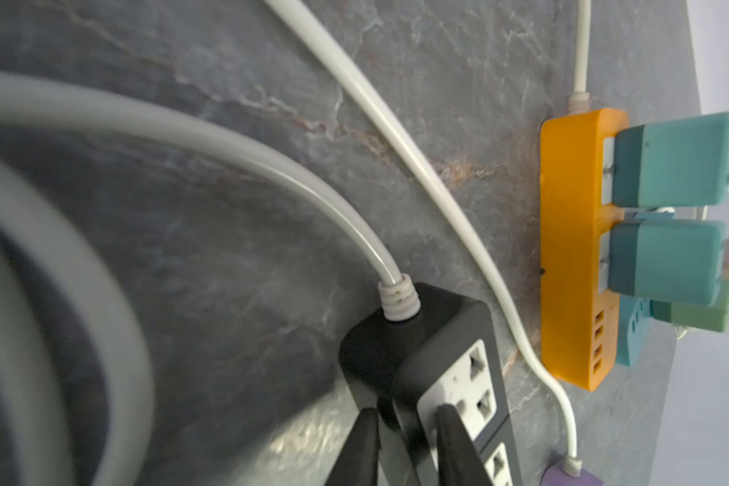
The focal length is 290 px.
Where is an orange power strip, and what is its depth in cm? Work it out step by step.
Position in the image: (580, 215)
Edge pixels: (572, 383), (585, 113)
Span in the image = sqrt((585 - 572)^2 + (383 - 113)^2) = 270 px
Real span ≈ 15.2 cm
Distance = focal length * real span / span in the image = 290 * 15.2 / 270 = 16.3 cm
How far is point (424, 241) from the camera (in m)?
0.126
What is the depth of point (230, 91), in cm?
7.8
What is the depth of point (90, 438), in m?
0.068
